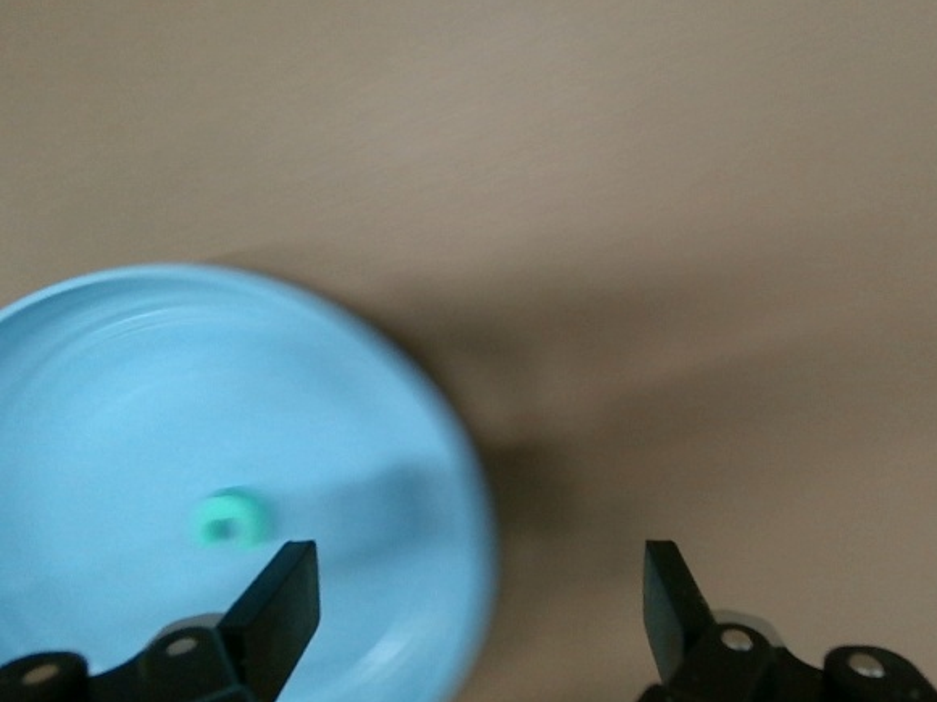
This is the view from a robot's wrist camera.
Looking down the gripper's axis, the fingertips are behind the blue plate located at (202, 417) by 6 cm.
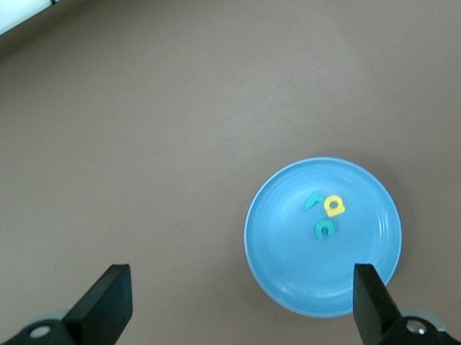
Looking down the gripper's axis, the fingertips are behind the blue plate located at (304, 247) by 32 cm.
